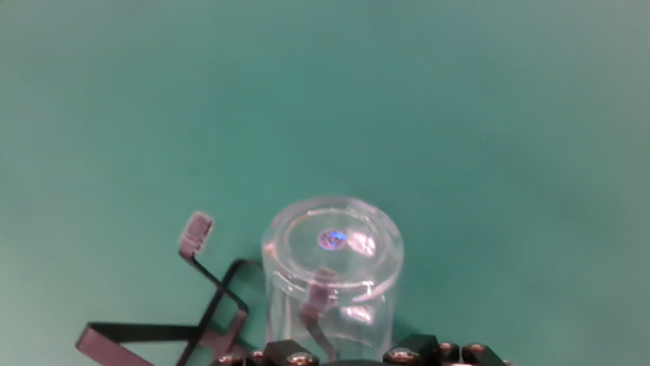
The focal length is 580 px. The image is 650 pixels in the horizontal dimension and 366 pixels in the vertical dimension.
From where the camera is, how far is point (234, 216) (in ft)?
1.495

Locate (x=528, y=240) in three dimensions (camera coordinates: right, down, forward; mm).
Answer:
(146, 41, 408)

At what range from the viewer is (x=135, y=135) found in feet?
1.599

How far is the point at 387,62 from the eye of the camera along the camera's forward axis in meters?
0.460

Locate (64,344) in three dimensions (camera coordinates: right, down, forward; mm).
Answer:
(-200, 125, 457)

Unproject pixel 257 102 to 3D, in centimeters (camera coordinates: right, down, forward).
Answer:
(-5.4, -6.5, 47.4)

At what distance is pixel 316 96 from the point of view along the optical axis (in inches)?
18.31

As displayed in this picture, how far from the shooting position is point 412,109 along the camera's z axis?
447 mm

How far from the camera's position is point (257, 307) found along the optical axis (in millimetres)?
434

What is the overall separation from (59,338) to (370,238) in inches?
11.55

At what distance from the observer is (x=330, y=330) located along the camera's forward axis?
0.956 ft

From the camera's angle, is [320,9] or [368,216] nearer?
[368,216]

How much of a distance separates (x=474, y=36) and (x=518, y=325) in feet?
0.726

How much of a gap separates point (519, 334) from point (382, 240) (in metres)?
0.161

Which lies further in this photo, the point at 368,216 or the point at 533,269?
the point at 533,269

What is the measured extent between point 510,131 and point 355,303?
0.214m

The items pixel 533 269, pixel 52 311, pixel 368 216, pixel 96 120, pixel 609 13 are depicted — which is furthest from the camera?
pixel 96 120

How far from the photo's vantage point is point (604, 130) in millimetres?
416

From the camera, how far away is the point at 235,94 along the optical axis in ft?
1.571

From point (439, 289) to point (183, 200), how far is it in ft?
0.695

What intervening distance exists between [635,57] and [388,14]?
0.189 m

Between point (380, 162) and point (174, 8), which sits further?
point (174, 8)

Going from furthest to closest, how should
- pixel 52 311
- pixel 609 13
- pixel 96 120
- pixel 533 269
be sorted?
pixel 96 120
pixel 52 311
pixel 609 13
pixel 533 269
